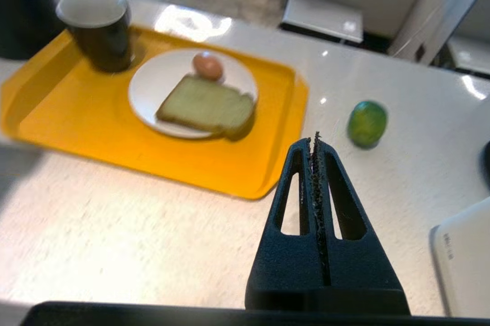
1. Which way should the plate at (x=145, y=91) slide to get closer to the centre of the photo, left or right?
right
2. Suppose two copies of the plate at (x=145, y=91) slid sideways at the same speed in opposite directions. Which way, right or left, is the one that exits the photo last going?
right
